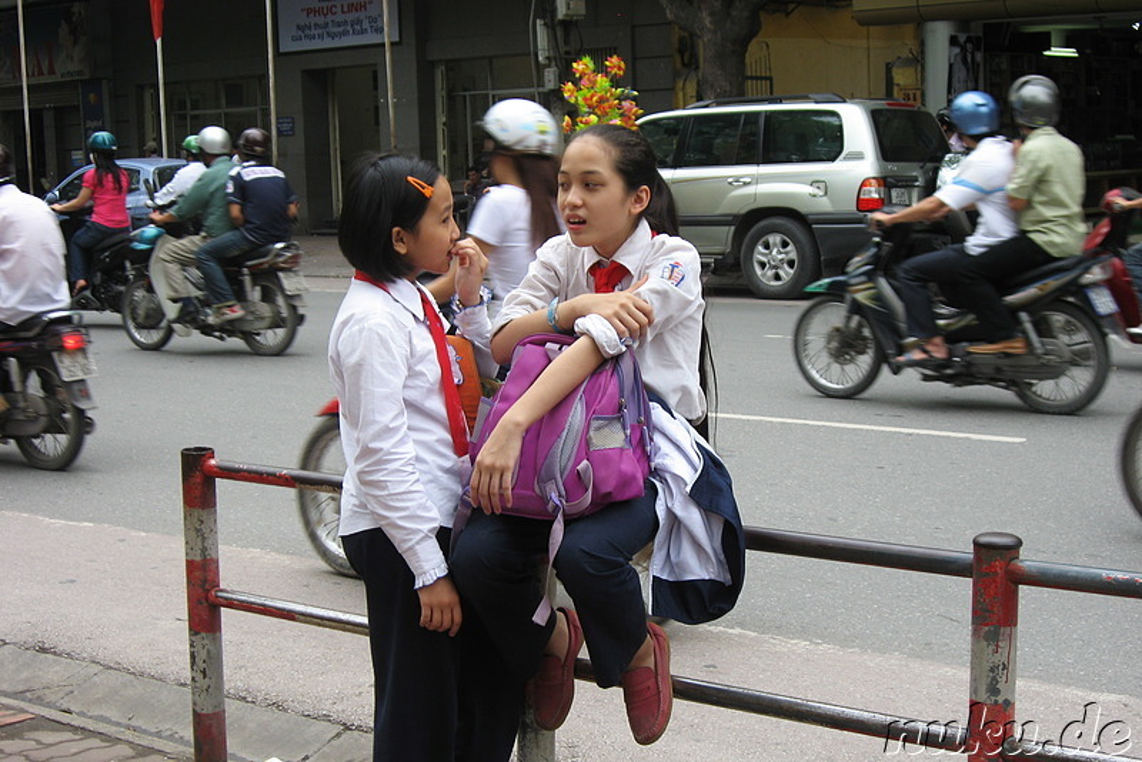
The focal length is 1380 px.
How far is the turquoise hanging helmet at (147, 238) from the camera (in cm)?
1201.6
